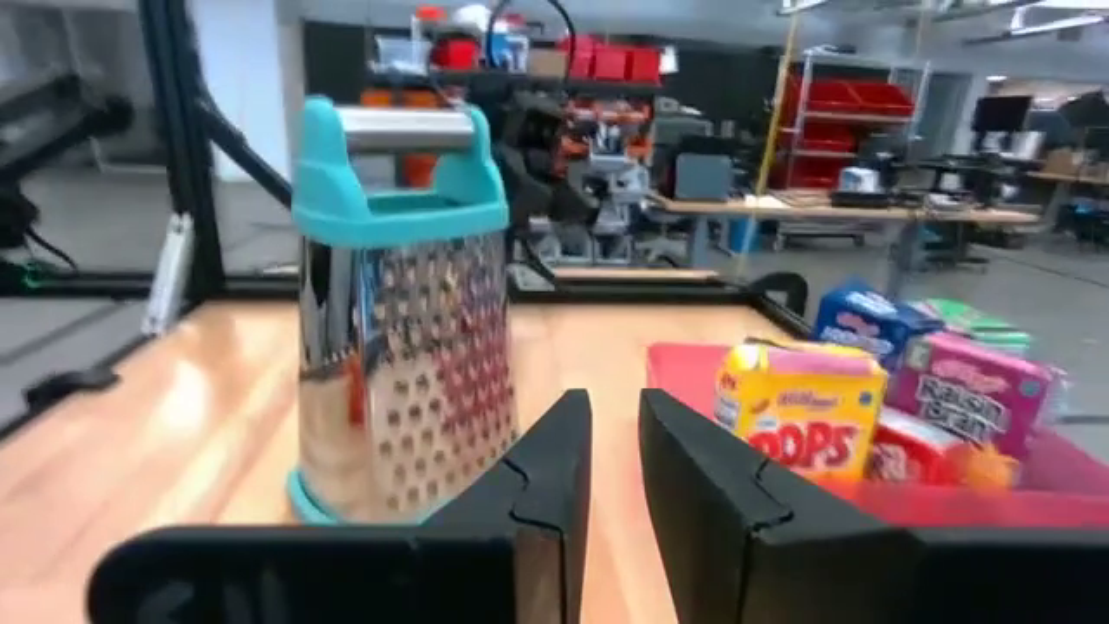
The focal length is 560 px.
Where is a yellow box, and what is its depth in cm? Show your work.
Location: (799, 389)
Edges: (716, 385), (875, 422)
Span in pixels = sqrt((875 - 716)^2 + (422 - 385)^2) = 163 px
Physical span: about 8.8 cm
Distance from the camera = focal length * physical span / span in pixels = 560 * 8.8 / 163 = 30.2 cm
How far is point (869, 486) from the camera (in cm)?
29.5
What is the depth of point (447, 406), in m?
0.339
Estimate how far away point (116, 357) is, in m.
0.536
